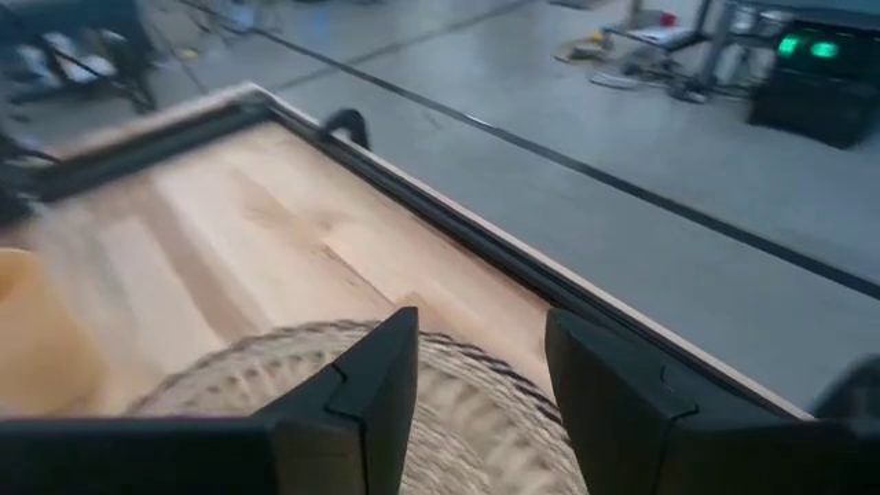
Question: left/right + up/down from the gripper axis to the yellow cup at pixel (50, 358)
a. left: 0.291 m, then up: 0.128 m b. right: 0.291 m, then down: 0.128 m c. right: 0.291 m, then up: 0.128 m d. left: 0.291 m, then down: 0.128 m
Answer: d

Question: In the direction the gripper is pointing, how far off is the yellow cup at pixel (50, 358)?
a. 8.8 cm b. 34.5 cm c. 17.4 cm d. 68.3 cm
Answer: c

